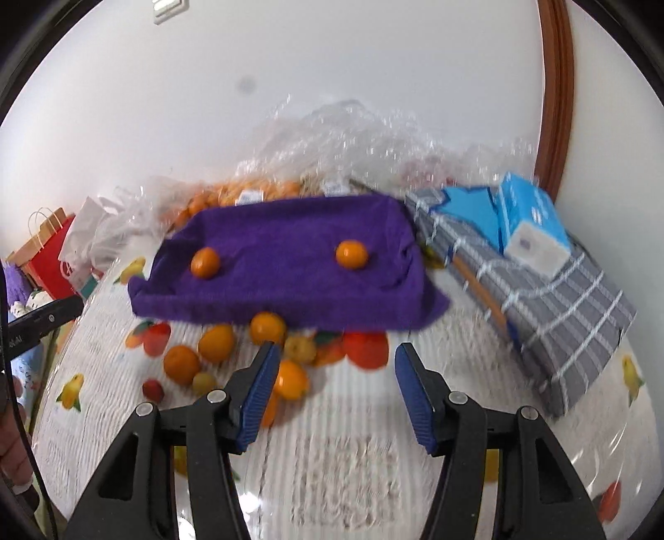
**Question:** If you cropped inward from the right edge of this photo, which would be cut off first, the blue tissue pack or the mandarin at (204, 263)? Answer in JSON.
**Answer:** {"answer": "the blue tissue pack"}

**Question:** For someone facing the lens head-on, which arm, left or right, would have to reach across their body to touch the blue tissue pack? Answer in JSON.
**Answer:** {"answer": "right"}

